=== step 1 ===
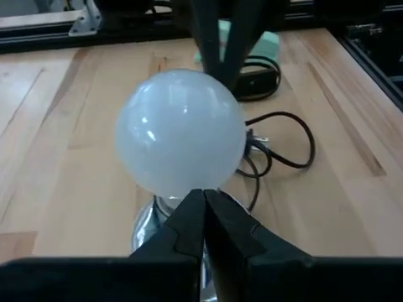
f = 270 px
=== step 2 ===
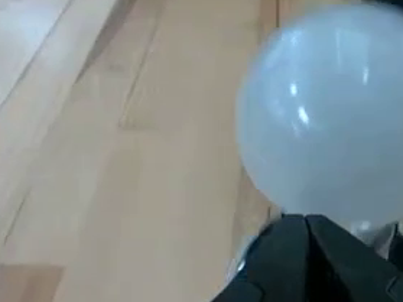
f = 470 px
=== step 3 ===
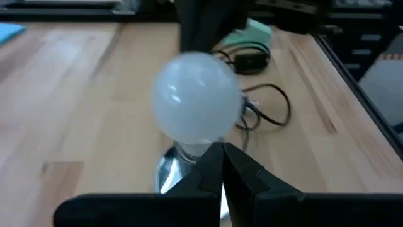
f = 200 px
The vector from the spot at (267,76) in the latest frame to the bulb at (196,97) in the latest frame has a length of 0.263 metres.
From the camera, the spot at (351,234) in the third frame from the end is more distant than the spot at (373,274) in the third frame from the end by 0.192 metres.
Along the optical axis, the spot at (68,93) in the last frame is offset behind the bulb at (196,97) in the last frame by 0.191 metres.
